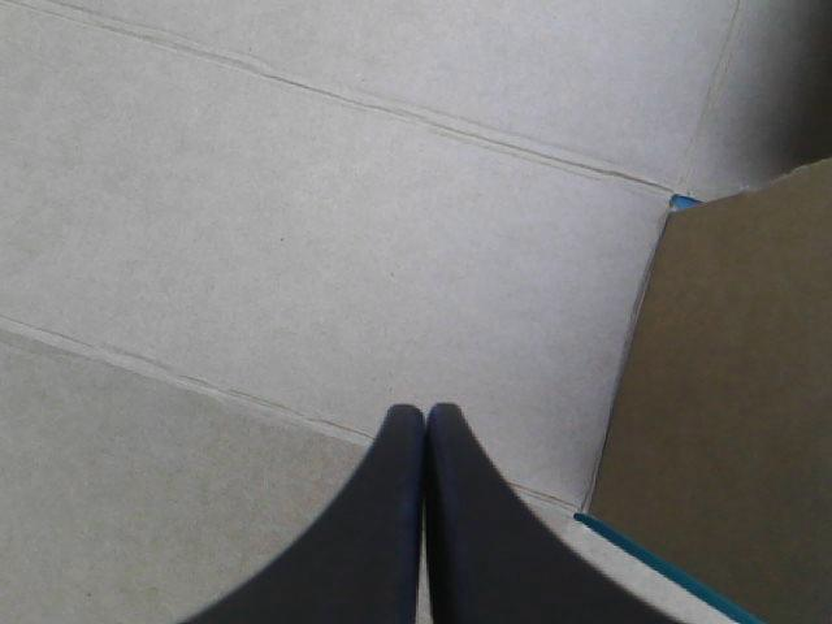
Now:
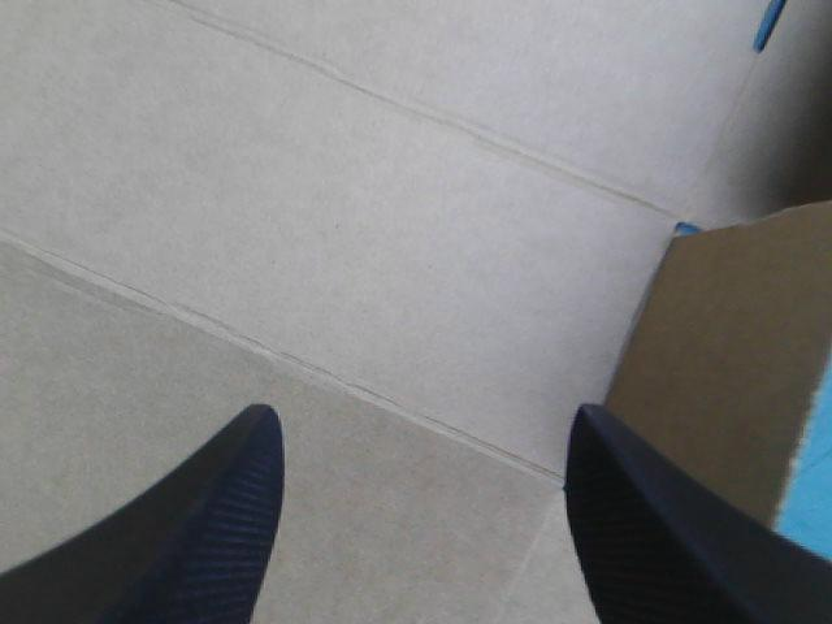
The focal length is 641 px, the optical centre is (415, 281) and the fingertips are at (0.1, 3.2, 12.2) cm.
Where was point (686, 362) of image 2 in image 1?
[700, 361]
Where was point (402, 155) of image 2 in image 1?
[348, 152]
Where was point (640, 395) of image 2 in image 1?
[651, 403]
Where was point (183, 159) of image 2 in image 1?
[102, 181]
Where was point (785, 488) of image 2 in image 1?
out of view
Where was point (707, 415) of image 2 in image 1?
[734, 427]
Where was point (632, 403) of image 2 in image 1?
[643, 413]
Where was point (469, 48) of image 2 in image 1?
[413, 26]
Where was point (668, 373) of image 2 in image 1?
[681, 375]
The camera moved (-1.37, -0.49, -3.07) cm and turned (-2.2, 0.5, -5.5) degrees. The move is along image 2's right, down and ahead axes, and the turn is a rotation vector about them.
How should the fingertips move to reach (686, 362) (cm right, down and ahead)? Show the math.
Match in image 1: (700, 361)
Lens distortion: small
Without the rotation = (700, 361) rotated by (2.2, -0.5, 5.5) degrees = (684, 362)
Shift in x = 684 − 686 = -2 px, too small to triangulate
Depth by eye ≈ 18.9 cm
Right of the camera = (x − centre x) × depth / focal length = (686 − 415) × 18.9 / 641 = 8.0 cm
Down from the camera = (y − centre y) × depth / focal length = (362 − 281) × 18.9 / 641 = 2.4 cm
Offset = (right, down, depth) − fingertips = (8.0, 2.4, 18.9) − (0.1, 3.2, 12.2) = (7.9, -0.8, 6.7) cm
Would closing now pinch that exact spot? no
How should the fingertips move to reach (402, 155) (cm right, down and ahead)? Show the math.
Match in image 1: (348, 152)
Lens distortion: small
Without the rotation = (348, 152) rotated by (2.2, -0.5, 5.5) degrees = (356, 120)
Shift in x = 356 − 402 = -46 px
Pixels from centre = 356 − 415 = -59 px
Depth = (focal length × move right − pixels from centre × move ahead) / shift = (641 × (-1.37) − (-59) × (-3.07)) / (-46) = (-878.17 − 181.13) / (-46) = -1059.3 / (-46) = 23.0 cm
Right of the camera = (x − centre x) × depth / focal length = (402 − 415) × 23.0 / 641 = -0.5 cm
Down from the camera = (y − centre y) × depth / focal length = (155 − 281) × 23.0 / 641 = -4.5 cm
Offset = (right, down, depth) − fingertips = (-0.5, -4.5, 23.0) − (0.1, 3.2, 12.2) = (-0.6, -7.7, 10.8) cm
Would closing now pinch that exact spot? no
